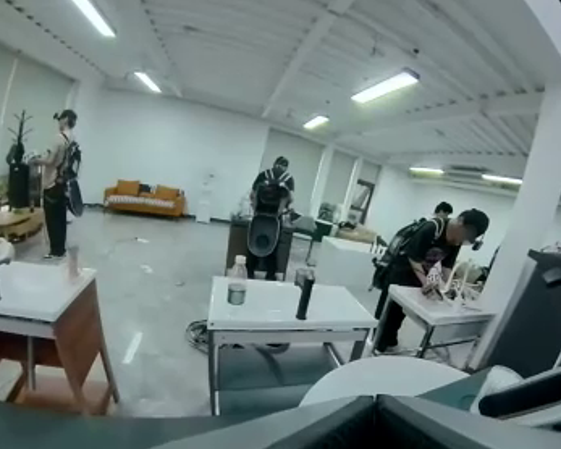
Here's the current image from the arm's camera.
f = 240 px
Point (x=212, y=238) is less than 13 m from camera, true? Answer yes or no.

yes

Point (x=332, y=356) is less than 2 m from camera, true? Answer yes or no.

yes

Point (x=198, y=238) is less than 9.8 m from camera, true? Answer yes or no.

yes

